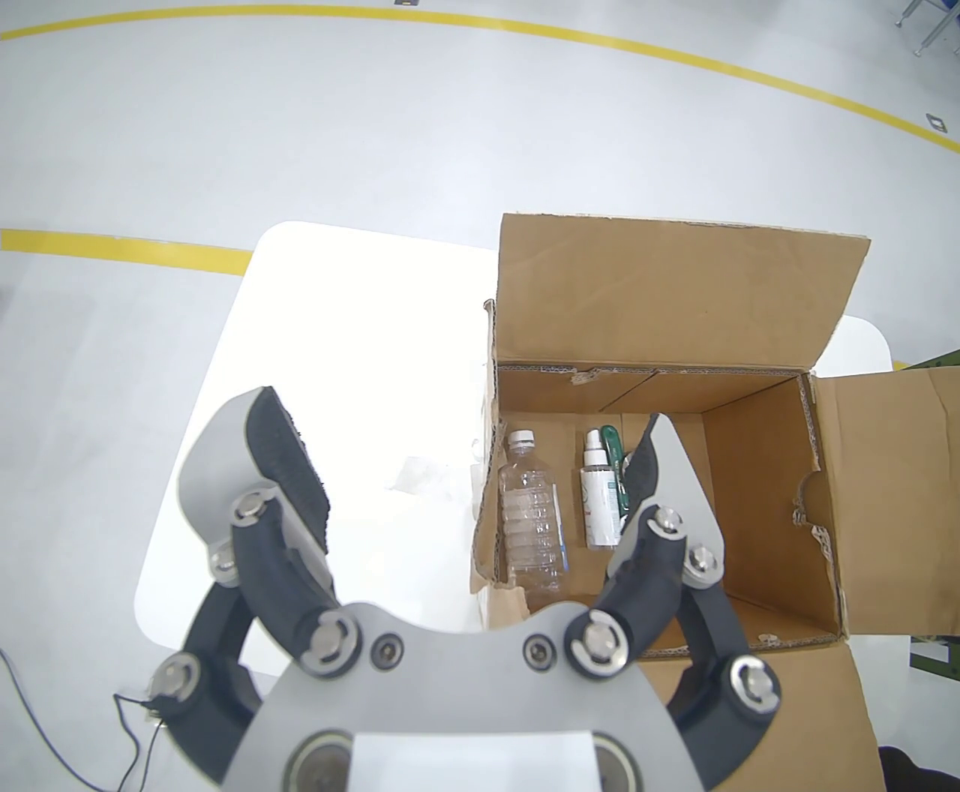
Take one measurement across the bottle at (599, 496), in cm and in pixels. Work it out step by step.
Real span ≈ 13.7 cm
Edges: (594, 429), (604, 547)
Span in the image = √((604 − 594)² + (547 − 429)²) = 118 px
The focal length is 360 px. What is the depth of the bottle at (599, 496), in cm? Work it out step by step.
Distance from the camera = focal length × real span / span in the image = 360 × 13.7 / 118 = 41.8 cm
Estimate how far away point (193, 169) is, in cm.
129.6
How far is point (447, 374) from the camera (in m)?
0.484
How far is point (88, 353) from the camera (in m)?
1.100
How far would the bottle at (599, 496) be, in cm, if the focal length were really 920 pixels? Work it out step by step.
Distance from the camera = focal length × real span / span in the image = 920 × 13.7 / 118 = 106.8 cm
